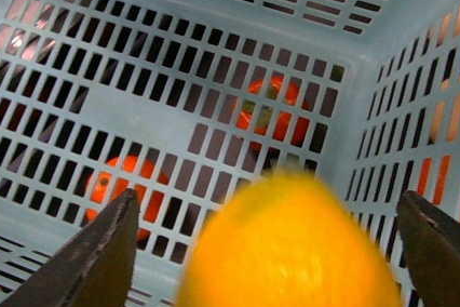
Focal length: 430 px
**What about the pale green basket @ (152, 8), within 58 centimetres of the jaw tips?**
Yes.

**How far would the fingers have to move in a straight line to touch the lemon @ (287, 272), in cm? Tell me briefly.**
Roughly 1.6 centimetres.

